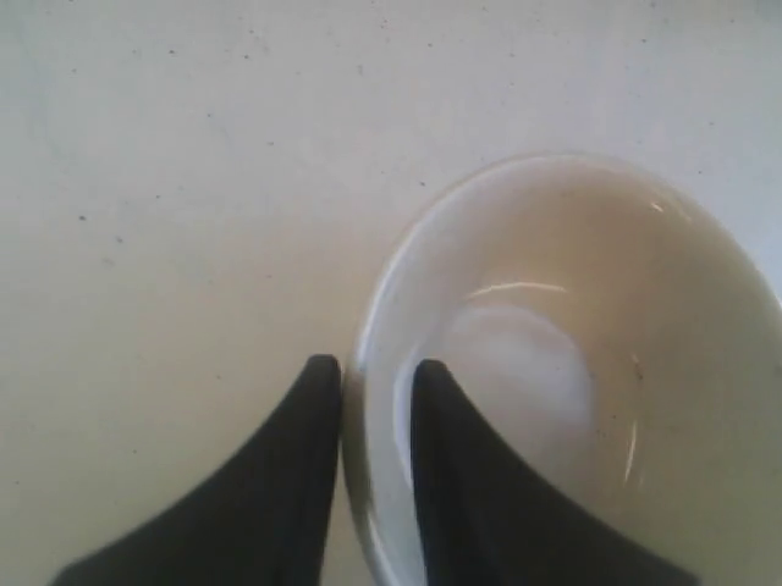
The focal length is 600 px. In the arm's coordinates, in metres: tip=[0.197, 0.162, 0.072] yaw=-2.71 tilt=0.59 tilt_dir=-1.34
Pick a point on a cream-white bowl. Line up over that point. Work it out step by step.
Cream-white bowl: pixel (587, 343)
Going straight down, the gripper lands at: (352, 417)
Error right in the picture ≈ 0.063 m
Error up in the picture ≈ 0.022 m
Picture right, in the arm's axes = (cos(yaw), sin(yaw)) = (cos(-2.71), sin(-2.71)) = (-0.908, -0.418)
Picture up, in the arm's axes = (-sin(yaw), cos(yaw)) = (0.418, -0.908)
Move = error right × picture right + error up × picture up = 0.063 × (-0.908, -0.418) + 0.022 × (0.418, -0.908) = (-0.048, -0.046) m
Goal = tip + move = (0.197, 0.162) + (-0.048, -0.046) = (0.149, 0.116) m
Distance to move = √((-0.048)² + (-0.046)²) = 0.066 m
Already lined up (within 0.02 m)? 0.066 ≥ 0.02, so no
